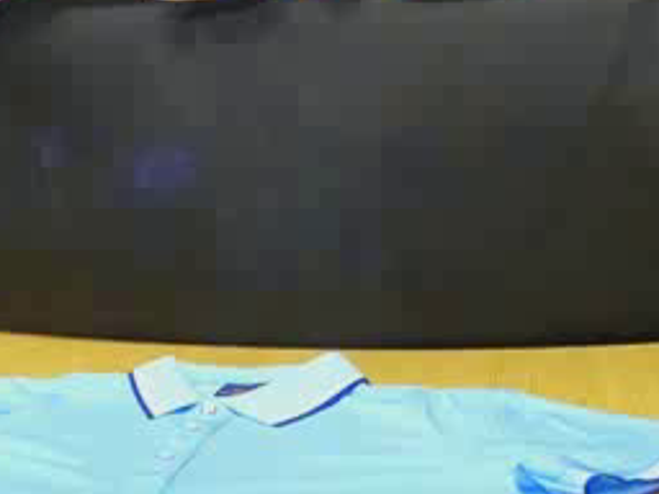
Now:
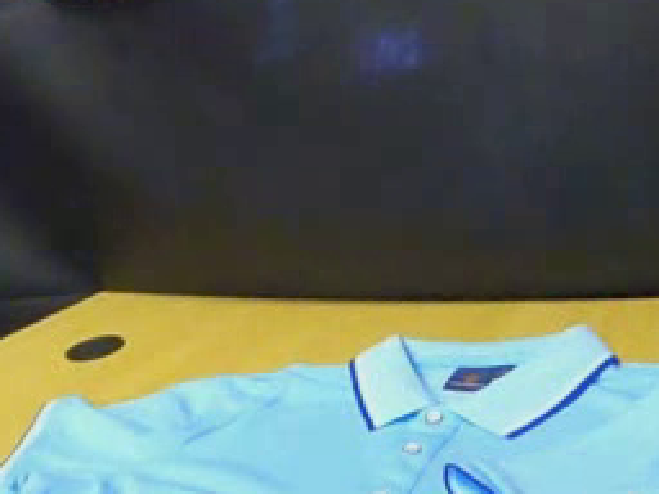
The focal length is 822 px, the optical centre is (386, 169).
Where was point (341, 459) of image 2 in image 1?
[126, 433]
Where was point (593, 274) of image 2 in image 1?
[333, 326]
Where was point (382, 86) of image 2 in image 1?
[172, 142]
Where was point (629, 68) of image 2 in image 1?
[388, 146]
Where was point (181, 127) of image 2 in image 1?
out of view
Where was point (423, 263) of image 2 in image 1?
[185, 306]
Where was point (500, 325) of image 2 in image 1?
[254, 357]
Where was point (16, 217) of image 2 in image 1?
out of view
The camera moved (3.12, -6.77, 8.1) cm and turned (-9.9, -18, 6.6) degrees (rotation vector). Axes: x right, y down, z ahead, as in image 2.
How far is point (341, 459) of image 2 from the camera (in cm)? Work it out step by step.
Same point in image 1: (126, 433)
Lens distortion: too large to triangulate
Estimated depth ≈ 43.0 cm
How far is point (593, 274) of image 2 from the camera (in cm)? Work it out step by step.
Same point in image 1: (333, 326)
Lens distortion: too large to triangulate
Estimated depth ≈ 61.3 cm
